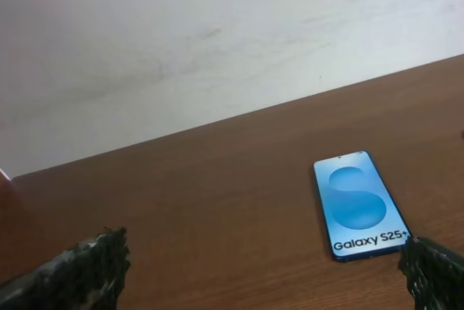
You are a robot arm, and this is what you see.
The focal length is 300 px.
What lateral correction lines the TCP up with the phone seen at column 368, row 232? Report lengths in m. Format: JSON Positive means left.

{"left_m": -0.095}

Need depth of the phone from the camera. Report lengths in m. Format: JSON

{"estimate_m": 0.293}

